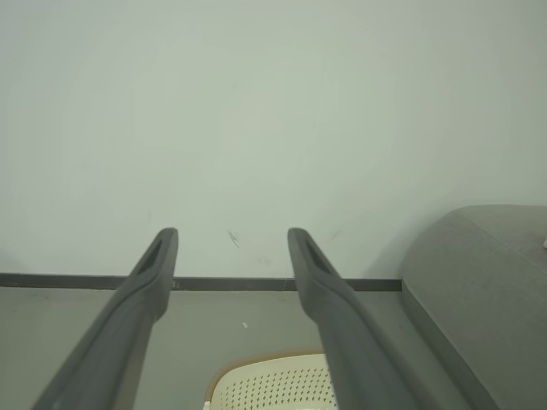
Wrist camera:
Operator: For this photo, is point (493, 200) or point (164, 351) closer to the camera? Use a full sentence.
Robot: Depth-wise, of point (493, 200) and point (164, 351), the nearer is point (164, 351).
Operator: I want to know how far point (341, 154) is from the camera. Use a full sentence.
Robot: Point (341, 154) is at a depth of 60.0 centimeters.
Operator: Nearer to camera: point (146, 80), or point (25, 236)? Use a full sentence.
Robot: In the depth comparison of point (146, 80) and point (25, 236), the closer one is point (146, 80).
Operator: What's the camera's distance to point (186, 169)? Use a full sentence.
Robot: The photo places point (186, 169) at a depth of 55.8 centimeters.
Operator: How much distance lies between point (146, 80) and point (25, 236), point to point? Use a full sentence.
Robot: Between point (146, 80) and point (25, 236), the distance is 47.2 centimeters.
